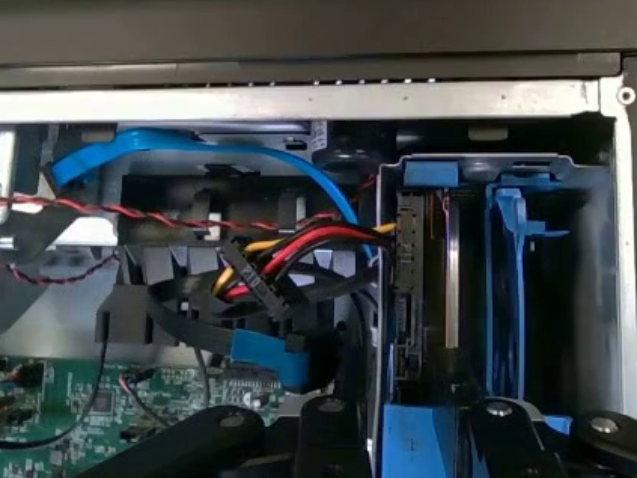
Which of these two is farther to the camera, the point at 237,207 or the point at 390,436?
the point at 237,207

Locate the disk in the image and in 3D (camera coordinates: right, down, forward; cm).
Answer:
(420,288), at (3.2, 1.5, 18.3)

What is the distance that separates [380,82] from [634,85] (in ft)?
0.236

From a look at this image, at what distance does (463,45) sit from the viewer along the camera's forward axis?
16.6 cm

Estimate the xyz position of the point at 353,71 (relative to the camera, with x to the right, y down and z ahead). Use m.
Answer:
(0.010, -0.050, 0.173)

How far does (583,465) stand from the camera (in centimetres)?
9.8

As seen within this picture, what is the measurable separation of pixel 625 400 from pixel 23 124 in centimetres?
20.6

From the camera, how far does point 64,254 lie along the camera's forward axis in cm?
28.7

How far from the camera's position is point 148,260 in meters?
0.261

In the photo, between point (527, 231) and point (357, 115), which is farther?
point (527, 231)

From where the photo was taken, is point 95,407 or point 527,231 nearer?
point 527,231

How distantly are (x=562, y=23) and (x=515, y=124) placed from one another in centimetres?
3.1

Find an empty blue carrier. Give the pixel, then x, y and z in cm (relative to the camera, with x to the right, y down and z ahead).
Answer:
(508, 273), at (6.7, 1.2, 20.7)

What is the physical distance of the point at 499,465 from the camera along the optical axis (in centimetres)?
8.9

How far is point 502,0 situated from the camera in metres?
0.165

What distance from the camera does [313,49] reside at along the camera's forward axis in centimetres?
17.5

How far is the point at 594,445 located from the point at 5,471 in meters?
0.355

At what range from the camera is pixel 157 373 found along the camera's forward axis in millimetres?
342

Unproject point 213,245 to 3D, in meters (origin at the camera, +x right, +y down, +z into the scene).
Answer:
(-0.043, 0.002, 0.250)
